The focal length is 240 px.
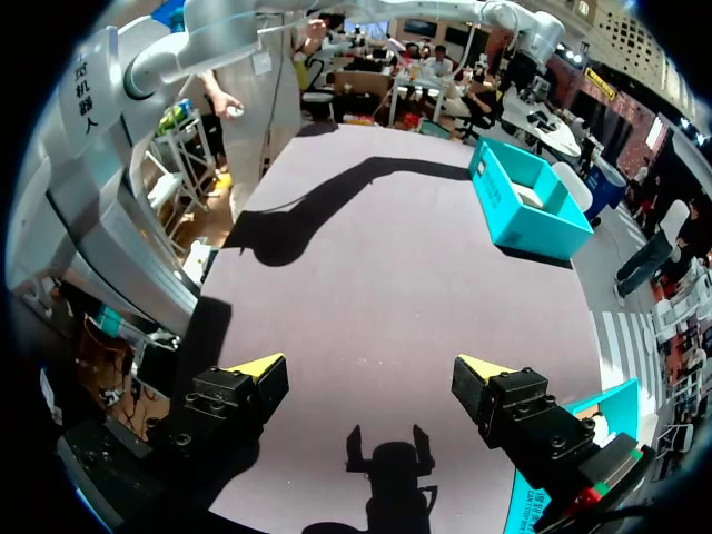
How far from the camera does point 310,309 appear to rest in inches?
15.81

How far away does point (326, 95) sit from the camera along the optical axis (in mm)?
2304

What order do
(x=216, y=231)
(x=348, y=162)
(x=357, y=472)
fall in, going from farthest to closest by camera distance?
(x=216, y=231)
(x=348, y=162)
(x=357, y=472)

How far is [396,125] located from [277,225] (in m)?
2.410

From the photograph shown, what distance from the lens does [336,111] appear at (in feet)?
7.146

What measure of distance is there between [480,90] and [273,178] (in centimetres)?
310.6

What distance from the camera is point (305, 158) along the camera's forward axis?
0.666m

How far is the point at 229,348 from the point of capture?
34.2cm

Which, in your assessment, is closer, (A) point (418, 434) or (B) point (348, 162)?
(A) point (418, 434)

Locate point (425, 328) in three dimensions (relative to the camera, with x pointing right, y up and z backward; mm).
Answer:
(96, -98, -402)

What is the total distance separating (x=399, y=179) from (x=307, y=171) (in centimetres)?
27.1

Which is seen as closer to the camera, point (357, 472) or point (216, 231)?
point (357, 472)

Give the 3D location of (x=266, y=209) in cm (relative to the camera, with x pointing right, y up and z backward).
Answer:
(-26.2, 15.9, -52.7)

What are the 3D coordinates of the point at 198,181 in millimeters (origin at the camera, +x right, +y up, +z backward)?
(-1534, 813, -1542)

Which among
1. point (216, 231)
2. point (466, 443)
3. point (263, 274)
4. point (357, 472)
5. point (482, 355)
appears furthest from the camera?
point (216, 231)

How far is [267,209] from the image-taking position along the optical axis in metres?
0.527

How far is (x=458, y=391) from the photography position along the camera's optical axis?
0.335ft

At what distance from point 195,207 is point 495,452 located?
2.265 meters

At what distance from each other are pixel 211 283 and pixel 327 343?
0.908 feet

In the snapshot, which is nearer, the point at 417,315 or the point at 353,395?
the point at 353,395

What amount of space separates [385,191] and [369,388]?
477 millimetres

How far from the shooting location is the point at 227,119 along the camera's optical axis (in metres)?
0.655

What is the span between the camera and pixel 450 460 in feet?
0.904
